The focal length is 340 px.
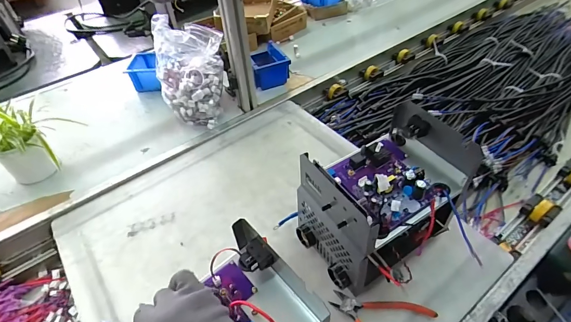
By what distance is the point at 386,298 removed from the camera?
502 millimetres

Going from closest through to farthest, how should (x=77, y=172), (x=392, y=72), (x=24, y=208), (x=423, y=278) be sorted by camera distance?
(x=423, y=278) → (x=24, y=208) → (x=77, y=172) → (x=392, y=72)

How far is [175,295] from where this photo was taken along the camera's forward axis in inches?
12.49

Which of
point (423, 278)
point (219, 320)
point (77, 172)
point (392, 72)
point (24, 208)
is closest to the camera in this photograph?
point (219, 320)

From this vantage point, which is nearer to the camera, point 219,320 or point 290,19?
point 219,320

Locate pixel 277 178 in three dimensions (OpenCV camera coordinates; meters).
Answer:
(-0.017, 0.036, 0.694)

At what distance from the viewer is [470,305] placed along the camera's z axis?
0.487m

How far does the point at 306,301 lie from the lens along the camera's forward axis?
392 mm

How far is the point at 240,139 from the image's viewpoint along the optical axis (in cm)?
79.2

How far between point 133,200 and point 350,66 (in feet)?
2.259

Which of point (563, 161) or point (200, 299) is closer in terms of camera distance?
point (200, 299)

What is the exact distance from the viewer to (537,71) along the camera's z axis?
981mm

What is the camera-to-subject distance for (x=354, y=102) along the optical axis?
89.4 centimetres

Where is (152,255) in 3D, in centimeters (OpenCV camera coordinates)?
(-23.6, 16.6, 59.8)

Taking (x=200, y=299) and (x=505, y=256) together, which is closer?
(x=200, y=299)

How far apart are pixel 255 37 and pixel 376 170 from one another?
706mm

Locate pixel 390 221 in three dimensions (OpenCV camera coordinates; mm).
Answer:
(134, 77, 432)

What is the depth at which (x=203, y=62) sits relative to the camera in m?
0.765

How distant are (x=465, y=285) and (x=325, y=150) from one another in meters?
0.350

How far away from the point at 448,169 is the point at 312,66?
59.3 cm

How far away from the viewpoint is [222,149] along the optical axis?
775 millimetres

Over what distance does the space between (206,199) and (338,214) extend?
319 millimetres

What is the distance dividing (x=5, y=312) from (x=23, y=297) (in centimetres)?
3.4
